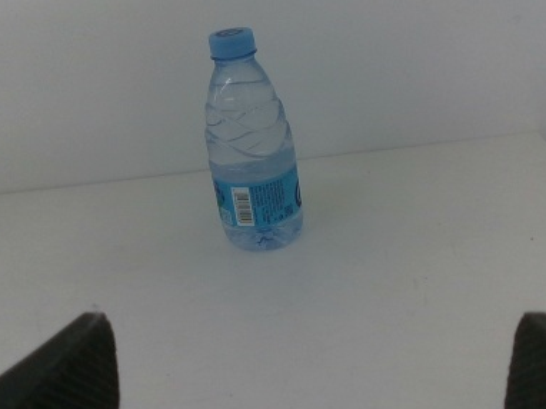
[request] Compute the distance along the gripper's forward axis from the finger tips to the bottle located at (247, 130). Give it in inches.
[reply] 13.3
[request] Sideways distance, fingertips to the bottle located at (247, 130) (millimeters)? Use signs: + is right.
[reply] -29
